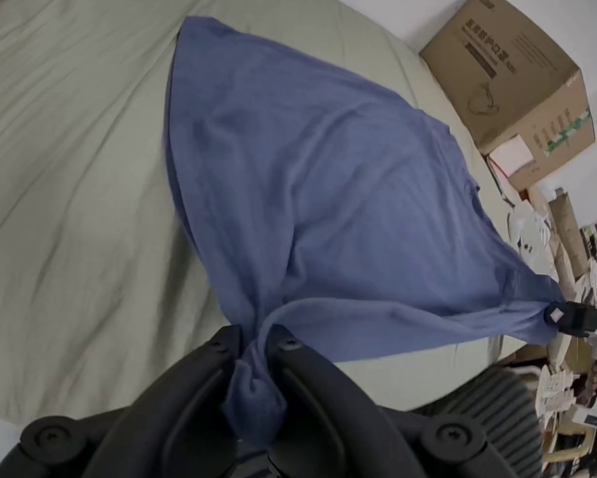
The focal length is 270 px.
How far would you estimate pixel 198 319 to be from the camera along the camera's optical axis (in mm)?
175

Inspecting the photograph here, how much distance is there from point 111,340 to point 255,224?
13.7cm

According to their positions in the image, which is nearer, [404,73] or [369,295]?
[369,295]

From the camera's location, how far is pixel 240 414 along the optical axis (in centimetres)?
8.3

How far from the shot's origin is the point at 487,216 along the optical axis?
0.517 m

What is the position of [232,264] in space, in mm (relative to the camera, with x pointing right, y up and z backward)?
(-48, -19, -196)

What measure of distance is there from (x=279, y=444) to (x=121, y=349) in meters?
0.118

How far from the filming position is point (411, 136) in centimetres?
45.4

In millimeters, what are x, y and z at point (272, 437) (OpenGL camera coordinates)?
(-7, -76, -87)

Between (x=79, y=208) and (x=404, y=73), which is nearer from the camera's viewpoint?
(x=79, y=208)

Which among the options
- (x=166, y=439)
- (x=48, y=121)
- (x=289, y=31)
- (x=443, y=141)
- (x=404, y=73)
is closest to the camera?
(x=166, y=439)

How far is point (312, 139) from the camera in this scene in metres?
0.292

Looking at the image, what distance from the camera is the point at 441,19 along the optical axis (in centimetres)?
84.9

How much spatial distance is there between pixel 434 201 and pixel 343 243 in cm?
23.1

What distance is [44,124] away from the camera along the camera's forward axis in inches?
5.82

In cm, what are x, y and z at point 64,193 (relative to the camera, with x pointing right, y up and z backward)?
(-17.0, 3.0, -14.7)

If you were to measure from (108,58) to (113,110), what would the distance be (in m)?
0.089

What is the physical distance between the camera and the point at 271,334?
3.97 inches

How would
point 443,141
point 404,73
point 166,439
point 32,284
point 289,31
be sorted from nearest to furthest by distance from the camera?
point 166,439 → point 32,284 → point 289,31 → point 443,141 → point 404,73

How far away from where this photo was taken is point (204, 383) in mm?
70

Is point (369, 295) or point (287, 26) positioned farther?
point (287, 26)

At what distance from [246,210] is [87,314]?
5.56 inches

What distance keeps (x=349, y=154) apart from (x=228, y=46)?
8.58 inches
